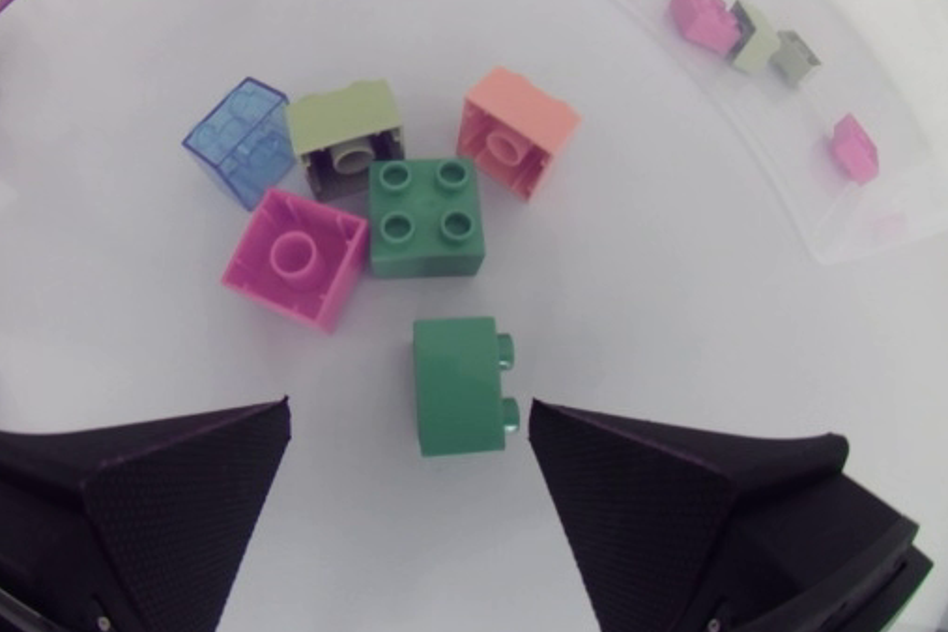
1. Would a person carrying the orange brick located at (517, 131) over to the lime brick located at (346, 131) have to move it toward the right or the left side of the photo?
left
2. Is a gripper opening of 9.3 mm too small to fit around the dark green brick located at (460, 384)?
Yes.
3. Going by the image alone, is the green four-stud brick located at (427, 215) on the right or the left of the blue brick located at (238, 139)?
right
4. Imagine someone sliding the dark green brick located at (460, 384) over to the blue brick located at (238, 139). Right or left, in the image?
left
